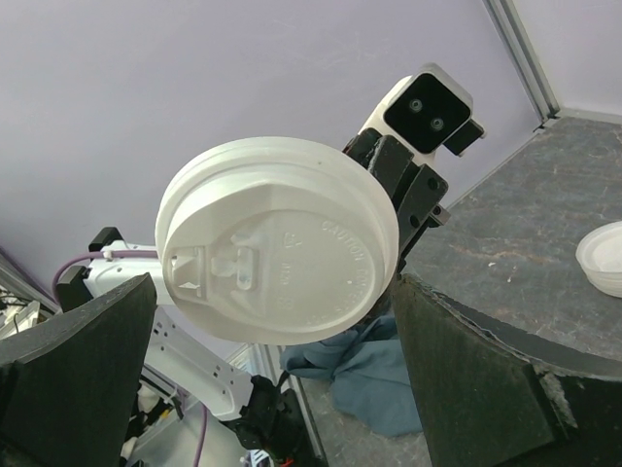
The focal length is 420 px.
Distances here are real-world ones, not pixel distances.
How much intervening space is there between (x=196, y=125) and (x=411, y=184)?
0.583 meters

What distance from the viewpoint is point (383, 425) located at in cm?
59.5

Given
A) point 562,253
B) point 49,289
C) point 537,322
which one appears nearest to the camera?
point 537,322

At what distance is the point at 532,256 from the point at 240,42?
583mm

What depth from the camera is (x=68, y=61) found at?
65.0 cm

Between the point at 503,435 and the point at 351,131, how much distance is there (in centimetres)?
78.6

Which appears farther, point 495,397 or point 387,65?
point 387,65

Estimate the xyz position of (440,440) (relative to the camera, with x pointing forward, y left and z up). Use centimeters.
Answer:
(10.9, -3.3, -5.3)

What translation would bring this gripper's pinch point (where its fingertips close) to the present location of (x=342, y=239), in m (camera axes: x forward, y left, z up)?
(-0.005, -0.024, 0.015)

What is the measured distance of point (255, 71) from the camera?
73.7 cm

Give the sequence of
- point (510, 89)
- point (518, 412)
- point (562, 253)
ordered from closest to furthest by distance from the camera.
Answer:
1. point (518, 412)
2. point (562, 253)
3. point (510, 89)

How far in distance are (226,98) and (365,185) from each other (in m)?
0.656

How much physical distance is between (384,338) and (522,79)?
1.957ft

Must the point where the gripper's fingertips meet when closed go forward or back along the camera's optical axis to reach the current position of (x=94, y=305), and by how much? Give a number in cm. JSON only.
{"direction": "back", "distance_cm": 4.3}

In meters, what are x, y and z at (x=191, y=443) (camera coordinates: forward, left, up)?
(0.827, 0.242, -0.424)

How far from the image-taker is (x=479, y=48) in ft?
2.727

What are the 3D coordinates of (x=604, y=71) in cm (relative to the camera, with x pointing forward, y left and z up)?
(73.0, -48.3, 26.7)

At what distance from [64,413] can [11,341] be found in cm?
1.8

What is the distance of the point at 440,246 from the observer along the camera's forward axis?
79.7cm

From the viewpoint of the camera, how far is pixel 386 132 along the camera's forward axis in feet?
0.932

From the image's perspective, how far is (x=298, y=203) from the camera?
0.447 feet

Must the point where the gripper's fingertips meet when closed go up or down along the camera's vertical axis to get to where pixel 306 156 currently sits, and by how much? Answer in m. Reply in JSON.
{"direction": "up", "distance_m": 0.043}

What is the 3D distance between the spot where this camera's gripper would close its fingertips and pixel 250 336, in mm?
34

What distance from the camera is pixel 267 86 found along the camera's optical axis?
75.2 centimetres

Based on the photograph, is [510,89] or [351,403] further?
[510,89]

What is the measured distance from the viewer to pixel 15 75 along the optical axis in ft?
2.087
